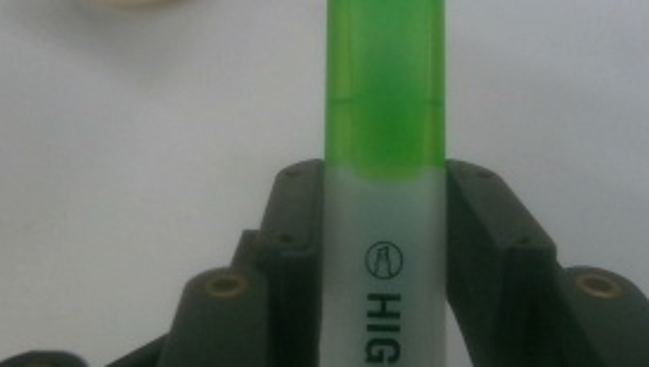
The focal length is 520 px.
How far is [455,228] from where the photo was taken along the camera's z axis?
0.280ft

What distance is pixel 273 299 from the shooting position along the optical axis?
7.1 cm

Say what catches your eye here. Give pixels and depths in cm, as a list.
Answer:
- green-capped highlighter (384, 176): 8.2 cm

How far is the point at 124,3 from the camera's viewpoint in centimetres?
22.9

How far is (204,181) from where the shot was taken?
0.196 metres

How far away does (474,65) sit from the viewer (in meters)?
0.196

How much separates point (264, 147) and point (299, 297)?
13.1 centimetres

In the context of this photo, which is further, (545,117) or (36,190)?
(36,190)

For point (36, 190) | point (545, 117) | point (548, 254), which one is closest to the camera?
point (548, 254)

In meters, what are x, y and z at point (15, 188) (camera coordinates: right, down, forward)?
(-0.124, 0.002, 0.209)

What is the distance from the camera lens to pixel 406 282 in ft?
0.271

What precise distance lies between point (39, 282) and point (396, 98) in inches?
6.67

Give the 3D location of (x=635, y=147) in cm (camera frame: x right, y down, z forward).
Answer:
(10.7, -1.2, 17.3)

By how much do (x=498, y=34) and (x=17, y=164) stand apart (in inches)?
7.93

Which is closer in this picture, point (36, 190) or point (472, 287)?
point (472, 287)

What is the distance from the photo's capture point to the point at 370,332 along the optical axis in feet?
0.267

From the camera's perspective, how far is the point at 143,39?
0.228 metres
